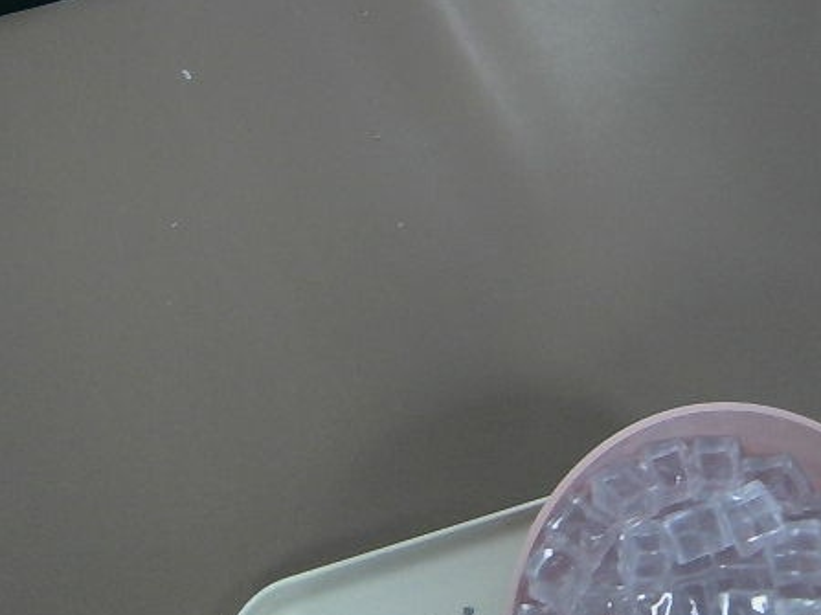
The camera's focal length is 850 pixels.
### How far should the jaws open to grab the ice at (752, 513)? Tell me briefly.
About 2.5 centimeters.

